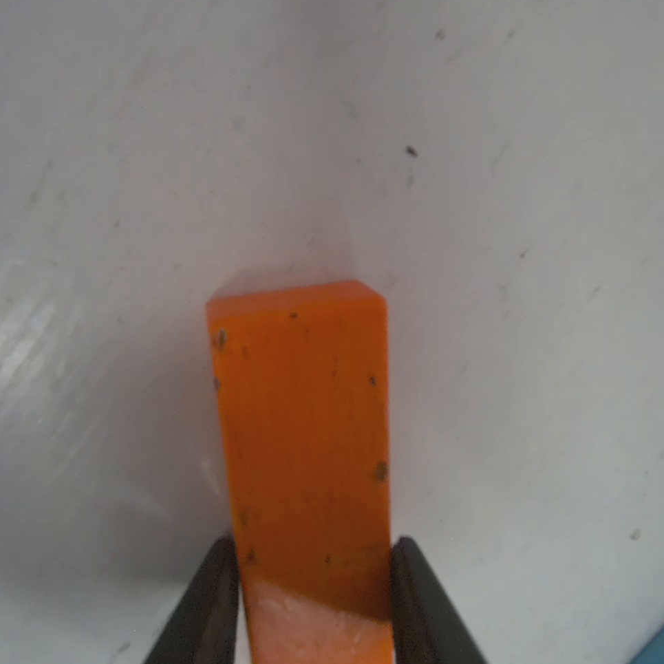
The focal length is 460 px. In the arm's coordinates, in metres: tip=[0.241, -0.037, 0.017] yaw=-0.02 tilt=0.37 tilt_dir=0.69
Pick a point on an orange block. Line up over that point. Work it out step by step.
Orange block: pixel (299, 345)
Spot straight below the gripper: (287, 548)
Gap right in the picture ~ -0.002 m
Gap up in the picture ~ 0.047 m
Picture right, in the arm's axes = (cos(yaw), sin(yaw)) = (cos(-0.02), sin(-0.02)) = (1.000, -0.020)
Picture up, in the arm's axes = (-sin(yaw), cos(yaw)) = (0.020, 1.000)
Move = gap right * picture right + gap up * picture up = -0.002 * (1.000, -0.020) + 0.047 * (0.020, 1.000) = (-0.001, 0.047) m
New position = tip + move = (0.241, -0.037) + (-0.001, 0.047) = (0.240, 0.010) m
Distance to move = sqrt((-0.001)**2 + 0.047**2) = 0.047 m
Already lined up (within 0.02 m)? 0.047 >= 0.02, so no
